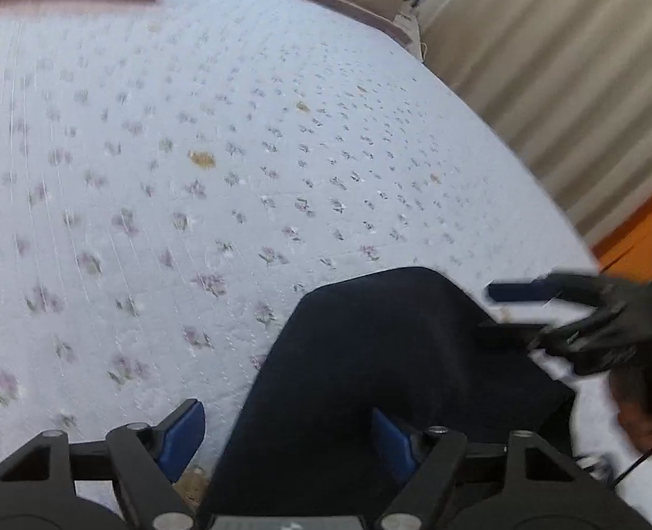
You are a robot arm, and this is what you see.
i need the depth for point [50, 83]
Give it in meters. Looks like 0.285 m.
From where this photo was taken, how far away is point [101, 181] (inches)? 9.6 in from the camera.
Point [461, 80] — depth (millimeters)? It's about 1815 mm away.
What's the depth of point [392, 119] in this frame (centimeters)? Depth: 62.8 cm.
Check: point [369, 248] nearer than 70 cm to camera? Yes
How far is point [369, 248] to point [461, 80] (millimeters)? I get 1885 mm.
